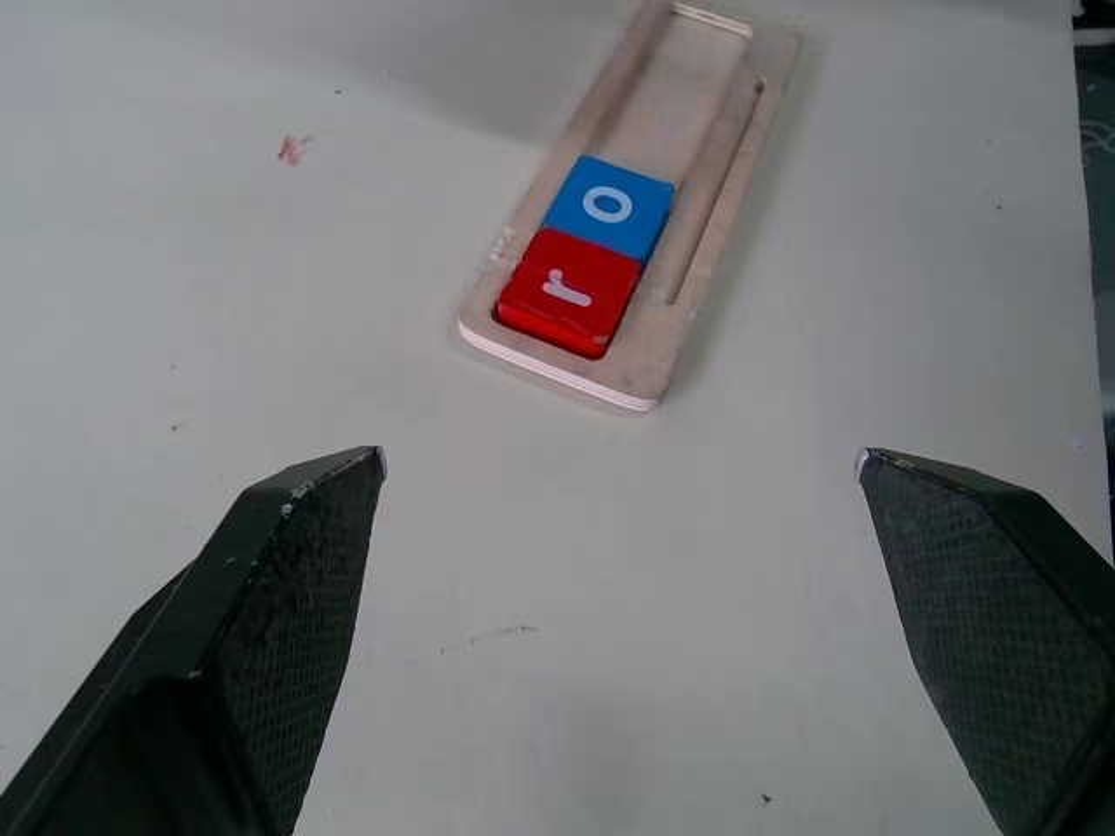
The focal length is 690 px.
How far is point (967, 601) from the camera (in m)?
0.076
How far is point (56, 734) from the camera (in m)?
0.053
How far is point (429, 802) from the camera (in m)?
0.136
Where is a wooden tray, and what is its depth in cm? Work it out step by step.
Location: (680, 108)
Opposite edges: (549, 155), (731, 230)
Apparent size = √((731 - 549)² + (230 - 155)²) = 197 px
Real size ≈ 5.8 cm
Depth = focal length × real size / apparent size = 690 × 5.8 / 197 = 20.3 cm
